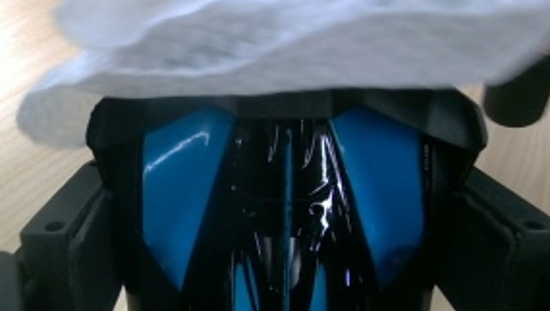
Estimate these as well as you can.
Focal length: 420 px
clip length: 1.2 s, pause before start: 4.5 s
How far from the spot at (x=371, y=282) is the spot at (x=460, y=43)? Answer in mm. 46
The glossy blue-and-black plastic wipes pack seen at (x=286, y=238) closer than 180 millimetres to the lens? (Y/N) Y
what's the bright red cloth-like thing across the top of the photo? the cloth-like thing across the top is white, not red.
Could you work out the distance between the spot at (x=215, y=211) and the glossy blue-and-black plastic wipes pack seen at (x=286, y=238)? Answer in mm. 14
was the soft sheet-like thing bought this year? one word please unknown
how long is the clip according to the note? the clip is 1.2 s long.
camera to the spot at (x=251, y=288) distance pls
Answer in mm. 77
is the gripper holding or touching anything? it seems to have something shiny and dark between its jaws, but i can't tell for sure if it's gripping it.
